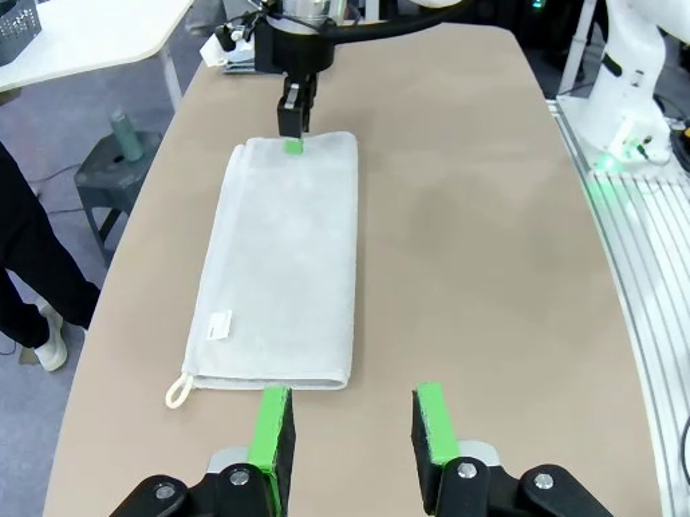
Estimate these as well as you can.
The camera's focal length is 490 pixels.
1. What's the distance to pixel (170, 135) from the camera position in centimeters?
69.3
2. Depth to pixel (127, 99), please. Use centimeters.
234.5
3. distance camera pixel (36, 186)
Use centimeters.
197.4
